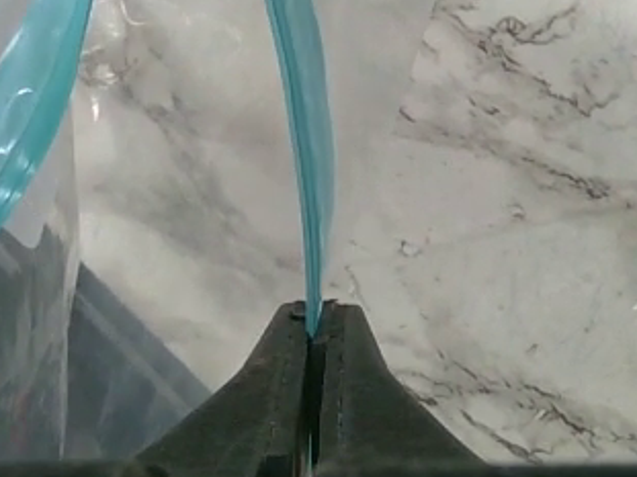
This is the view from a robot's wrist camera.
Question: Is point 234,105 or point 537,443 the nearer one?
Answer: point 537,443

Question: Would you say point 451,195 sits under 20 in away from the camera?
Answer: yep

Question: Is point 400,344 or point 613,213 the nearer one?
Answer: point 613,213

